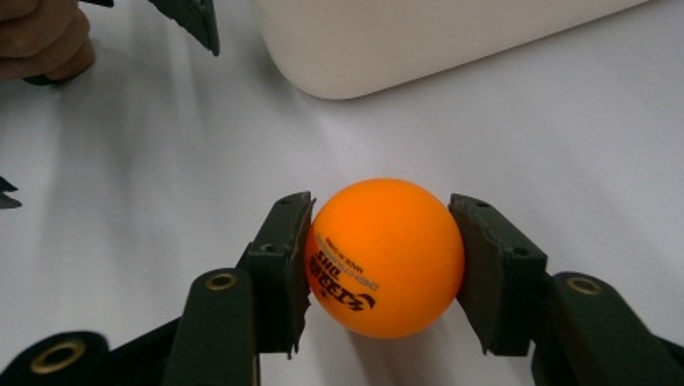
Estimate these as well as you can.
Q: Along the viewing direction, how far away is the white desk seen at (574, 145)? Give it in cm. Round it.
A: ~15 centimeters
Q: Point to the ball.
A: (383, 253)
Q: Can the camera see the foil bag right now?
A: no
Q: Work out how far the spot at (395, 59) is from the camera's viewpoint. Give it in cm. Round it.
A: ~15 centimeters
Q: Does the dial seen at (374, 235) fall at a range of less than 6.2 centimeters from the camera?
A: I'd need a view that shows the dial, and this one doesn't.
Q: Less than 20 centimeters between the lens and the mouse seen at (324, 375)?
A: I'd need a view that shows the mouse, and this one doesn't.
